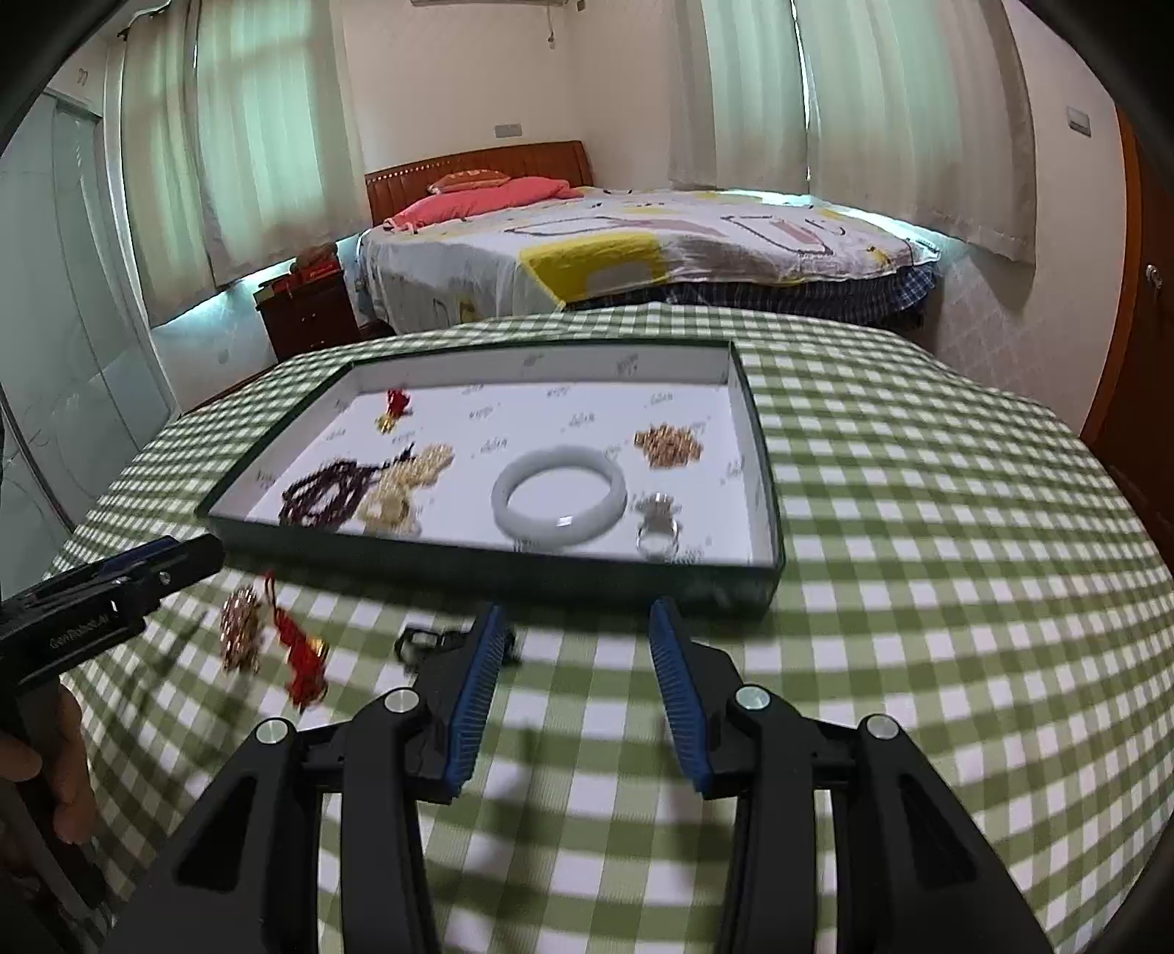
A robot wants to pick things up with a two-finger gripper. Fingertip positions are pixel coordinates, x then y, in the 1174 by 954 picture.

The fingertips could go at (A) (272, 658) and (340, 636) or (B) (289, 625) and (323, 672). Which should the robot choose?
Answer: A

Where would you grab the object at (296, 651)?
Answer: [[276, 664], [338, 645]]

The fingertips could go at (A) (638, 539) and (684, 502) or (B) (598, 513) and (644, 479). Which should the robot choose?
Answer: A

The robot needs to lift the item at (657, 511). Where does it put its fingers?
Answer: [[635, 538], [685, 502]]

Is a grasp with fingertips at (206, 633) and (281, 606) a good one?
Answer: Yes

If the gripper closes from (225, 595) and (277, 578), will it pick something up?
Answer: No

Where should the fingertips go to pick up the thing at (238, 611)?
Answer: [[216, 630], [269, 616]]

